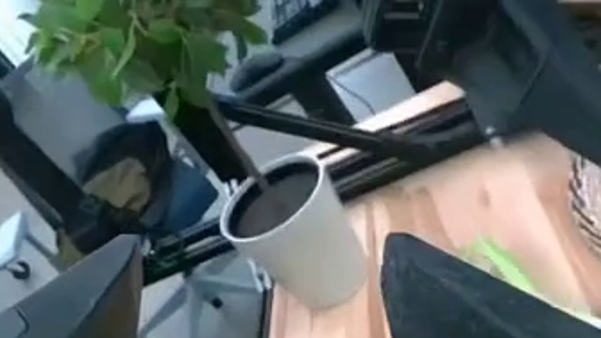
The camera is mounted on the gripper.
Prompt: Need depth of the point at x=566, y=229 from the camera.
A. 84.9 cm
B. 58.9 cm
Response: B

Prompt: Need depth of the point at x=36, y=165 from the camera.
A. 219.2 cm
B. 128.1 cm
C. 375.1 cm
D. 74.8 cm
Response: D

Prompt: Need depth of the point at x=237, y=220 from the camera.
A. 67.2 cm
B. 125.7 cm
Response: A

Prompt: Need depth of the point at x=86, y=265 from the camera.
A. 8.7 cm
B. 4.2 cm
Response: A

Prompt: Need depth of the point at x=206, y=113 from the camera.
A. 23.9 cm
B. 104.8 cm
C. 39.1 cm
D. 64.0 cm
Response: D

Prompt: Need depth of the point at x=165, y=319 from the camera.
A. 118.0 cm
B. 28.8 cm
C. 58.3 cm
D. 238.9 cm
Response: D

